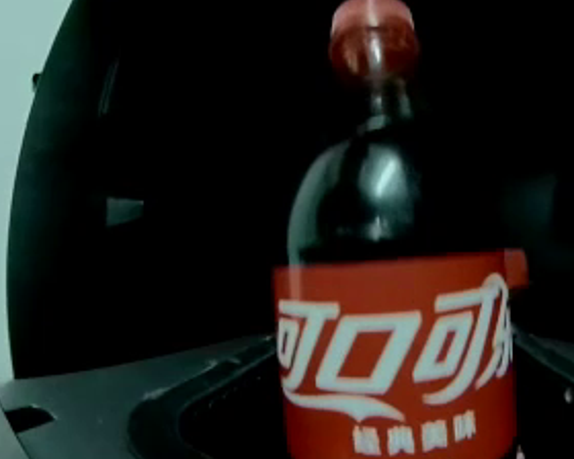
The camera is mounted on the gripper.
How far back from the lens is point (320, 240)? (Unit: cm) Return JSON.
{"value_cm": 6.9}
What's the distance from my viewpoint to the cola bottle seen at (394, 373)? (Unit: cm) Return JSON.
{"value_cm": 5.5}
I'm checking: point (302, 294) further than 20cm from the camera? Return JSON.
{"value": false}
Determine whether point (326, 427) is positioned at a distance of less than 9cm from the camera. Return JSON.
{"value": true}
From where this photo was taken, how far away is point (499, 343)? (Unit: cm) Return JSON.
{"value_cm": 5.5}
